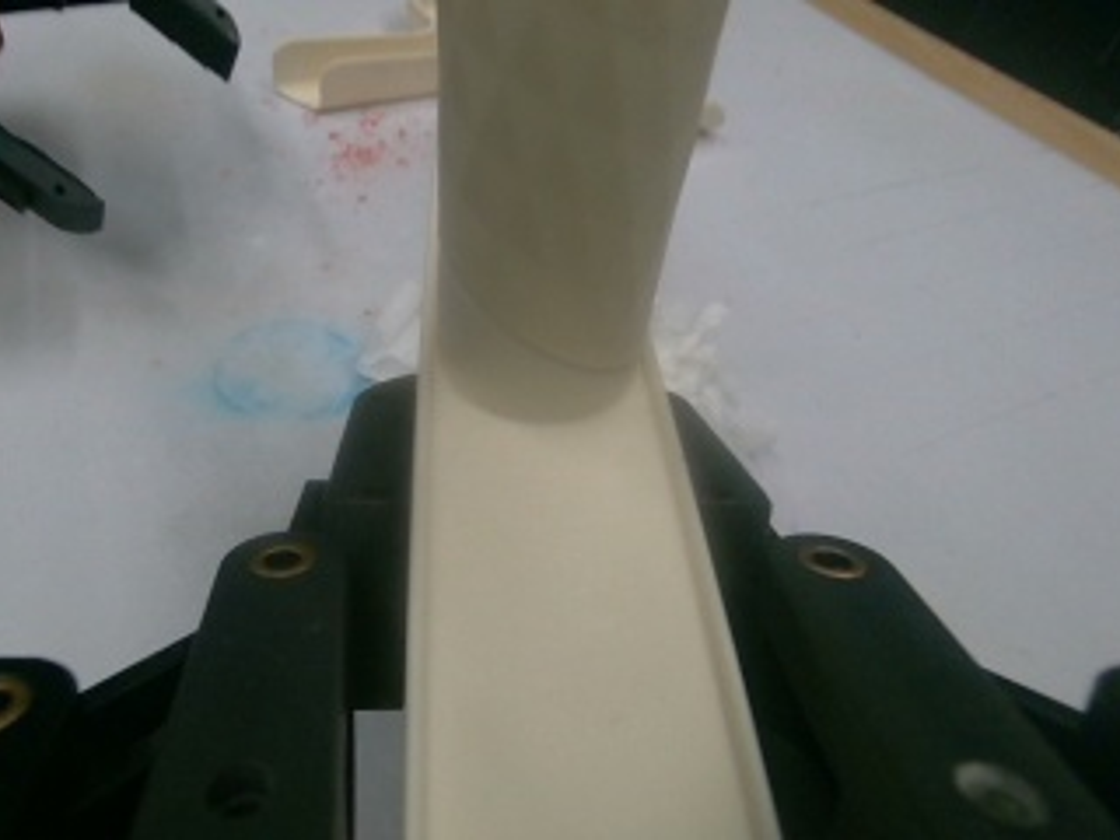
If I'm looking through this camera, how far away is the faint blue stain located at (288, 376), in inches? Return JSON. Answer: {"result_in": 9.4}
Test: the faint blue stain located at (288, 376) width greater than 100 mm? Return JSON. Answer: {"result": false}
